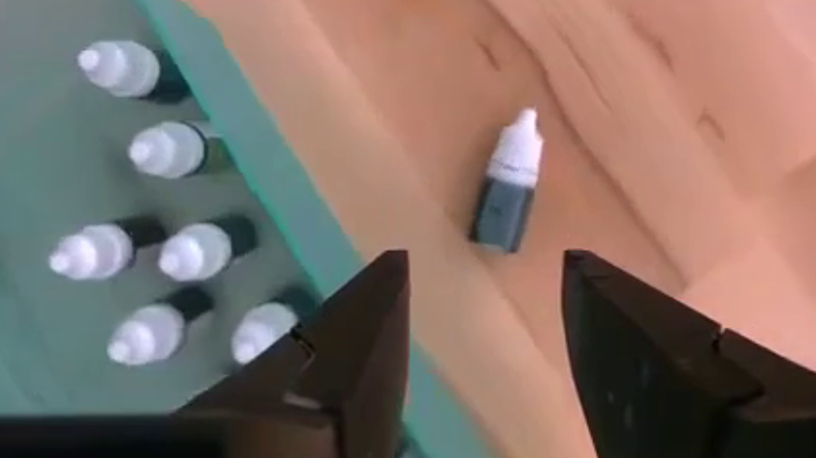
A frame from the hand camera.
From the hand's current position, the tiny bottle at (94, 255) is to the left.
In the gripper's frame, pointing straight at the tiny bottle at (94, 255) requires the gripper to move down.
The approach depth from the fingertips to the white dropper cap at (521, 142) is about 105 mm.
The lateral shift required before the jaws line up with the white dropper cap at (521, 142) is 17 mm right.
